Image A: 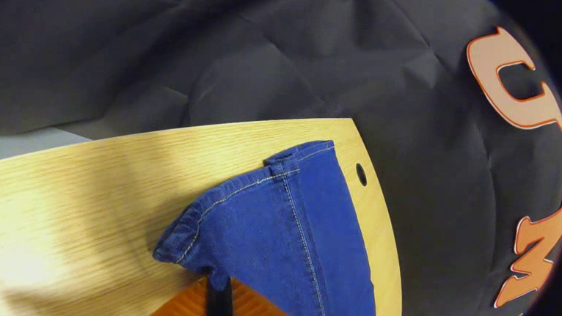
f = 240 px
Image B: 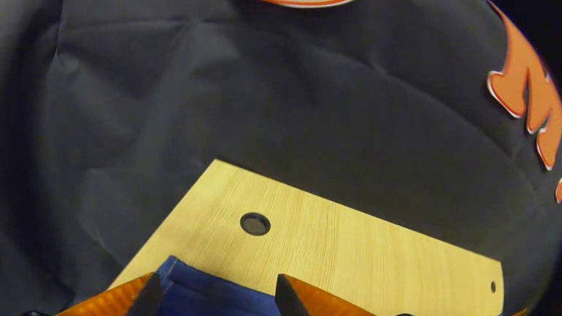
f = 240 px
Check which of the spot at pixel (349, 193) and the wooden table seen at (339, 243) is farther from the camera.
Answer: spot at pixel (349, 193)
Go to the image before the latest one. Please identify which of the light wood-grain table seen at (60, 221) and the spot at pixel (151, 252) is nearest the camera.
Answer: light wood-grain table seen at (60, 221)
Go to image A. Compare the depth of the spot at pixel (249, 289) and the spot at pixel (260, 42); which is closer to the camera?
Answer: spot at pixel (249, 289)
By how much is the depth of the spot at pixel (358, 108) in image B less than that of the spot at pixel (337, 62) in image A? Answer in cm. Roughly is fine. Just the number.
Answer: 24
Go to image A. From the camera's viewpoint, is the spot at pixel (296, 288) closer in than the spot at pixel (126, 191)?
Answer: no
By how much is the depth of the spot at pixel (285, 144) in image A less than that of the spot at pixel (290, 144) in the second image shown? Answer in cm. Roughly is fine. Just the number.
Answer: 15
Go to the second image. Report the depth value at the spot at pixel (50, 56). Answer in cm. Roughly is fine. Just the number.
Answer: 27
